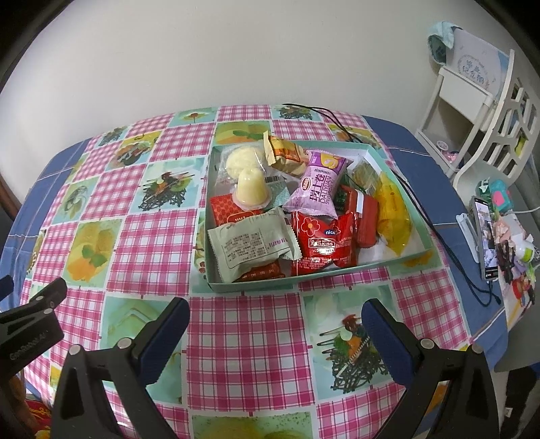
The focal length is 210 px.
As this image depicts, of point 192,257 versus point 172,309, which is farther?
point 192,257

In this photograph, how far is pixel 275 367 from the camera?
17.2 centimetres

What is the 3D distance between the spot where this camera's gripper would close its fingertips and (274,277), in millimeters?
86

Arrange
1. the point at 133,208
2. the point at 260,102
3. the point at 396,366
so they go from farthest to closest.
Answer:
the point at 260,102 > the point at 133,208 > the point at 396,366

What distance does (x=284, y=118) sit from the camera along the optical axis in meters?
0.411

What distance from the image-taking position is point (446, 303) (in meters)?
0.209

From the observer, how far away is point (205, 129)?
37.5 centimetres

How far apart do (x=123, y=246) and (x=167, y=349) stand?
0.754 feet

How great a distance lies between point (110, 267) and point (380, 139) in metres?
0.581

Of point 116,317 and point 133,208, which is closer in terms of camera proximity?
point 116,317

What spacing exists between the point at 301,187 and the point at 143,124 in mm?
469

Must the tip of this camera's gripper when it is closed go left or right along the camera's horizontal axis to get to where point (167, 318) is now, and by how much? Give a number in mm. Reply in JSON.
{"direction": "left", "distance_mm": 49}

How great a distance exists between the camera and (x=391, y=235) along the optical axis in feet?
0.759

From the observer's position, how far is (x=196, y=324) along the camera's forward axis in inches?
7.59

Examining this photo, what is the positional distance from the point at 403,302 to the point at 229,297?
0.687 ft

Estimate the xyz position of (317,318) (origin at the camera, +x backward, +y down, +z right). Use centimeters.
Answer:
(-20.3, 8.5, 4.6)

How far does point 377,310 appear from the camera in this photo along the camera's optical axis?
0.086m

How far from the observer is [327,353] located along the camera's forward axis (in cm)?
18.1

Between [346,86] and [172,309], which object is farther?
[346,86]

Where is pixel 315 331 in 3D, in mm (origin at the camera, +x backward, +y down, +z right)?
(-195, 95, 43)

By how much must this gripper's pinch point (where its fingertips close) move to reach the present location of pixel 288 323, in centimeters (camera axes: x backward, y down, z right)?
(-7.0, 5.0, 1.4)

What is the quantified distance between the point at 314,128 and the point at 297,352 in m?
0.411

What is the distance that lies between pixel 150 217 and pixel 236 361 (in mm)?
221

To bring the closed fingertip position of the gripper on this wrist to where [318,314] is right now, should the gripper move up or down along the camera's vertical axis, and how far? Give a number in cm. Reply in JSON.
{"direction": "down", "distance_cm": 4.5}

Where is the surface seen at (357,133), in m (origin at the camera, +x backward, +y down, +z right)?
(-0.403, -0.236, 0.191)

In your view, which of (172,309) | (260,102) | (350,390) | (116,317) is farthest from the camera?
(260,102)

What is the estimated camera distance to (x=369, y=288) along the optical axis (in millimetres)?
223
